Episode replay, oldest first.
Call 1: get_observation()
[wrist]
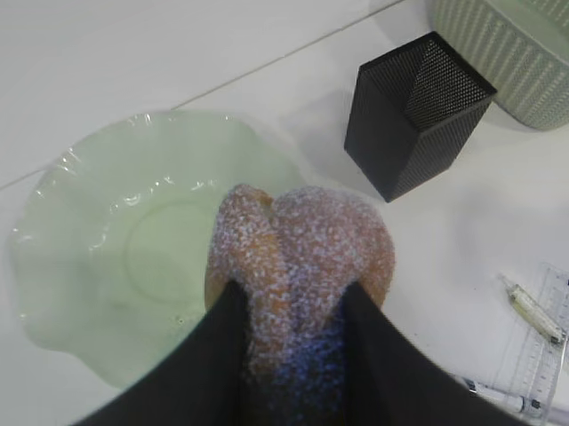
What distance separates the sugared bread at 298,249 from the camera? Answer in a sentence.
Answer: From the lens, the sugared bread at 298,249 is about 110 millimeters away.
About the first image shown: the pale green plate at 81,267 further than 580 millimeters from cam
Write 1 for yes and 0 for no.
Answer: 0
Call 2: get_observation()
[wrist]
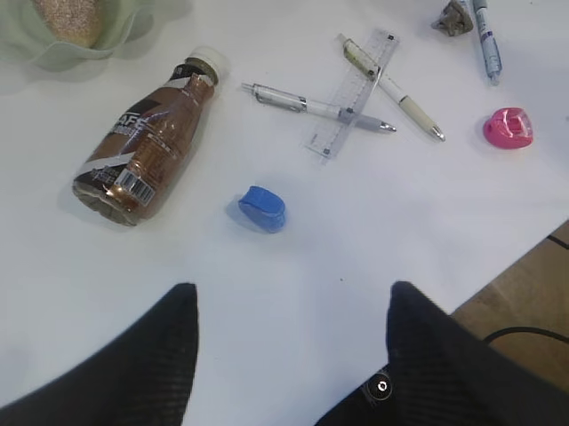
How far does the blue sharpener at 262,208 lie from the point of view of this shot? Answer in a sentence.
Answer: The distance between the camera and the blue sharpener at 262,208 comes out to 331 millimeters.
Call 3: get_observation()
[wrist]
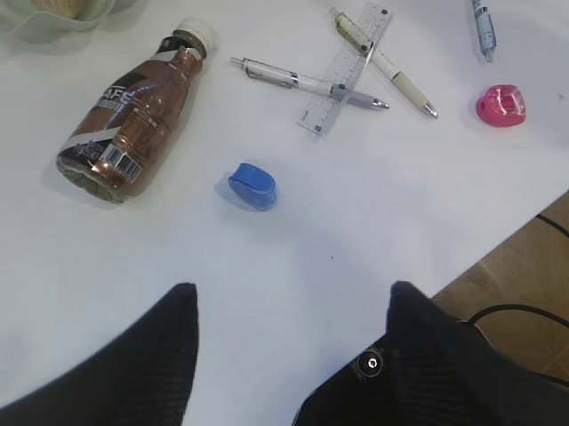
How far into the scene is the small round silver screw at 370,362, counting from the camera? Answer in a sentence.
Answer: The camera depth at the small round silver screw at 370,362 is 332 millimeters.
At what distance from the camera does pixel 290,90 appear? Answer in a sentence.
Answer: The camera is separated from pixel 290,90 by 400 millimeters.
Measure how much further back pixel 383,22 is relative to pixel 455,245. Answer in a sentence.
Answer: With pixel 455,245 set to zero depth, pixel 383,22 sits at 63 millimeters.
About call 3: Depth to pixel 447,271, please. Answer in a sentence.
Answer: The z-distance from the camera to pixel 447,271 is 358 millimeters.
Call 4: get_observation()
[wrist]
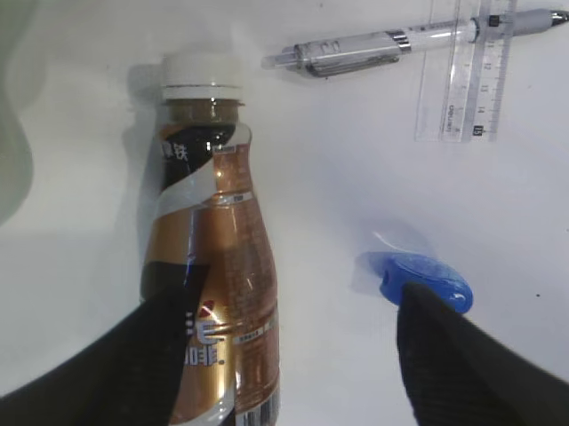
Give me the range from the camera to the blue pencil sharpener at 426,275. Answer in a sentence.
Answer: The blue pencil sharpener at 426,275 has a depth from the camera of 204 millimeters.
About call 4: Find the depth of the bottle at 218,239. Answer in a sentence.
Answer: The distance from the camera to the bottle at 218,239 is 166 millimeters.
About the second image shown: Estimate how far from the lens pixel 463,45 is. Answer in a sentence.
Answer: From the lens, pixel 463,45 is about 458 millimeters away.
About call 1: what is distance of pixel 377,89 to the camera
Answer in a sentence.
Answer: Pixel 377,89 appears at a camera distance of 314 millimeters.
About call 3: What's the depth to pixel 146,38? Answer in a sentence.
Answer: Pixel 146,38 is at a depth of 402 millimeters.
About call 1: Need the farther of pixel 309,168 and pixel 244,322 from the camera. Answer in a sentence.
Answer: Of the two, pixel 309,168 and pixel 244,322, the farther is pixel 309,168.
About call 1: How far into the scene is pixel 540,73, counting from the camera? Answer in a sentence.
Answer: The estimated depth of pixel 540,73 from the camera is 369 millimeters.
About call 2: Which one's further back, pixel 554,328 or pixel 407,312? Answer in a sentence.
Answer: Comparing pixel 407,312 and pixel 554,328, the more distant object is pixel 554,328.
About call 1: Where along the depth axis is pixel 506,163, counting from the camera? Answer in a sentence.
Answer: Pixel 506,163 is at a depth of 411 millimeters.
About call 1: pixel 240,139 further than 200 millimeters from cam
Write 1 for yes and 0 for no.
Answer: 1
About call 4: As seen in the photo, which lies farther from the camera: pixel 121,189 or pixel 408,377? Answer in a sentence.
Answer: When pixel 121,189 and pixel 408,377 are compared by camera distance, the farther is pixel 121,189.
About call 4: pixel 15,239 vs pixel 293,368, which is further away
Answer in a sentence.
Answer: Between pixel 15,239 and pixel 293,368, the object deeper in the scene is pixel 293,368.
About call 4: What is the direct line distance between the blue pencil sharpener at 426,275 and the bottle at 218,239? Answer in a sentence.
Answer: The actual distance between the blue pencil sharpener at 426,275 and the bottle at 218,239 is close to 101 millimeters.
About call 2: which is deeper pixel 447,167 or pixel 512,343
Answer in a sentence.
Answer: Between pixel 447,167 and pixel 512,343, the more distant from the lens is pixel 512,343.
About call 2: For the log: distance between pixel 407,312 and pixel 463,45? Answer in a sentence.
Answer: The estimated distance from pixel 463,45 to pixel 407,312 is 432 millimeters.
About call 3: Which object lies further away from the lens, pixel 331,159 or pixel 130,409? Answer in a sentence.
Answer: Of pixel 331,159 and pixel 130,409, the one farther from the camera is pixel 331,159.
